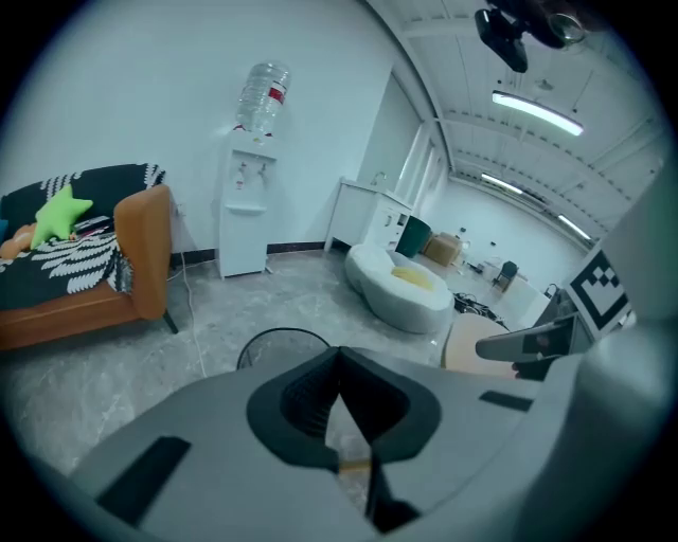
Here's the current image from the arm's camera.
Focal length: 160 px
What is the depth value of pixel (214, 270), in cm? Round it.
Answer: It's about 91 centimetres away.
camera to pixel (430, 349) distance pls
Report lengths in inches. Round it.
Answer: The camera is 32 inches from pixel (430, 349).
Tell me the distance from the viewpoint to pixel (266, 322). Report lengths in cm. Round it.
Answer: About 70 centimetres.
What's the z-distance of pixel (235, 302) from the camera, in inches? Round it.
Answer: It's about 29 inches away.
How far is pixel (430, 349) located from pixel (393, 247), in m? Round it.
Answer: ~1.54 metres
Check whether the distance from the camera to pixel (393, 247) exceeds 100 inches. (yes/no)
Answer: No.
